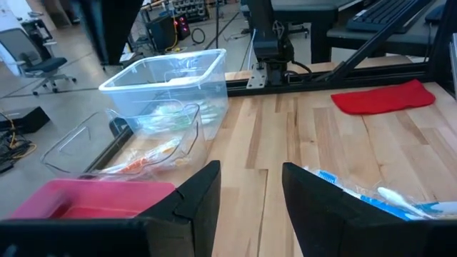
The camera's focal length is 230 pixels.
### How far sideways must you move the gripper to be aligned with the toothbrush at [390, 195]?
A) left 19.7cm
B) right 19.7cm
B

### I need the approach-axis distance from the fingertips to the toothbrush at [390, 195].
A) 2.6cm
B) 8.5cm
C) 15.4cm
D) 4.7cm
C

